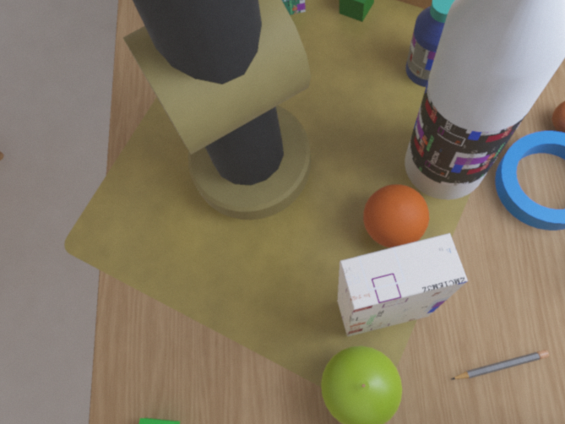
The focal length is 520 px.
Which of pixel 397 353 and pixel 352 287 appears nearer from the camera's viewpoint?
pixel 352 287

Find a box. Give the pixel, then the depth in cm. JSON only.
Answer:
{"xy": [398, 284], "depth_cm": 38.9}

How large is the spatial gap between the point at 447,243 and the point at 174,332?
12.17 inches

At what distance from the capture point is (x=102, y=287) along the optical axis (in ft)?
1.919

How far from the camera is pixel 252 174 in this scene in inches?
21.61

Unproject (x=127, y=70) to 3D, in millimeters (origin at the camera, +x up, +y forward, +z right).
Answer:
(186, 683, -204)

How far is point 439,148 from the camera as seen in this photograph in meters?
0.490

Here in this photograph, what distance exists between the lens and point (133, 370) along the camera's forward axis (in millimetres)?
551

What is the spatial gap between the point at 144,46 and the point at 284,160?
231 millimetres

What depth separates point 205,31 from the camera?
0.329m

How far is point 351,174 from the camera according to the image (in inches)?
23.81

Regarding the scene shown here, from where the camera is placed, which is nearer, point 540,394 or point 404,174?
point 540,394

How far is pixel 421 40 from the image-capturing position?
22.41 inches

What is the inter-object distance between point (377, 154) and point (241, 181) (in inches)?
6.50

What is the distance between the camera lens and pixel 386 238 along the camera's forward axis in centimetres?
52.7

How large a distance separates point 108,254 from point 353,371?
0.307 metres

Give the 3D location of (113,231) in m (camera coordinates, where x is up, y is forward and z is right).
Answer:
(-0.023, 0.607, -0.197)

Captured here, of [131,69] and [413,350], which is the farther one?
[131,69]
